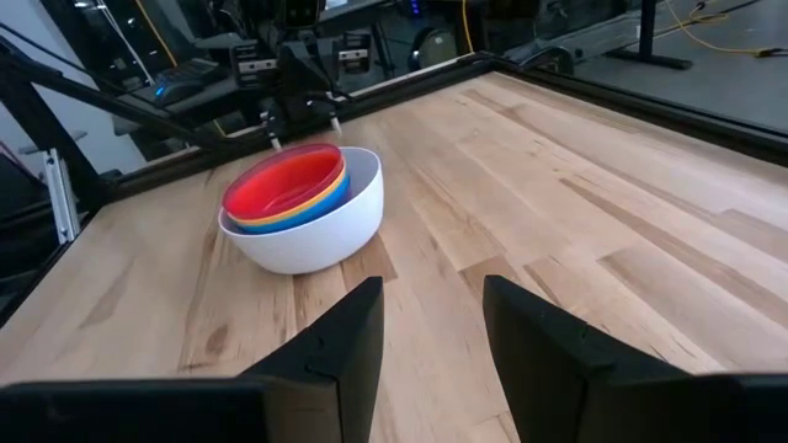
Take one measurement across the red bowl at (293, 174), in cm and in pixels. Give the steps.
True size ≈ 11.8 cm
Edges: (226, 209), (340, 153)
Size in the image = √((340 − 226)² + (209 − 153)²) = 127 px
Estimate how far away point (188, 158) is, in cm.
70.8
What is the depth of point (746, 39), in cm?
283.7
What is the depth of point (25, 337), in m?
0.393
